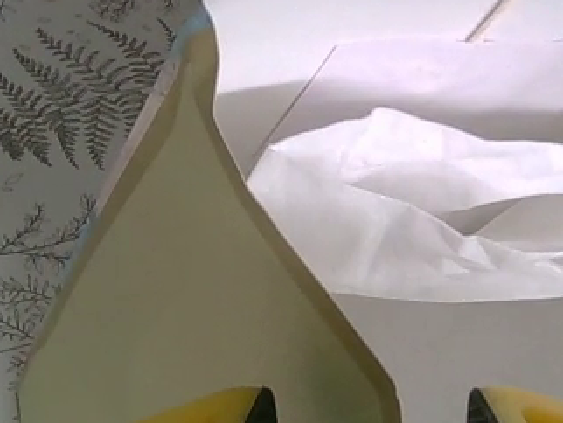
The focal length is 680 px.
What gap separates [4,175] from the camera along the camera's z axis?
351 millimetres

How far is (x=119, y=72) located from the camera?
0.403 metres

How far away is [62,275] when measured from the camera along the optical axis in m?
0.342

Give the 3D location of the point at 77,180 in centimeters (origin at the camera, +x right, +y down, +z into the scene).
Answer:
(-10.4, -1.6, 36.5)

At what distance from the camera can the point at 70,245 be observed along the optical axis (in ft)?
1.151

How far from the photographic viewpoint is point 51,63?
388 millimetres

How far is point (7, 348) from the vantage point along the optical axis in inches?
12.59

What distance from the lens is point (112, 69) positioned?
402 mm

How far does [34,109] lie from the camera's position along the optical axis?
0.373m

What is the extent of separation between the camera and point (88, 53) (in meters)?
0.400
